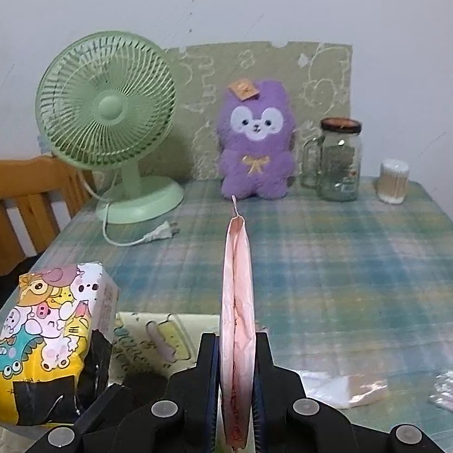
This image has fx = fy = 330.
Viewing this photo on a small screen that starts at the top and scrolls down, which of the purple plush or the yellow pack comes into view last?
=> the yellow pack
If this photo were mirrored by mistake, on which side of the purple plush would the yellow pack appear, left or right?
=> right
If the camera moved only as far as the purple plush is away, would it still fall short of the yellow pack?
=> no
To bring the yellow pack to the middle of the view, should the viewport pan right or left?
=> left
If the camera were focused on the thin pink packet seen at (236, 299), would switching to the purple plush mean focusing nearer?
=> no
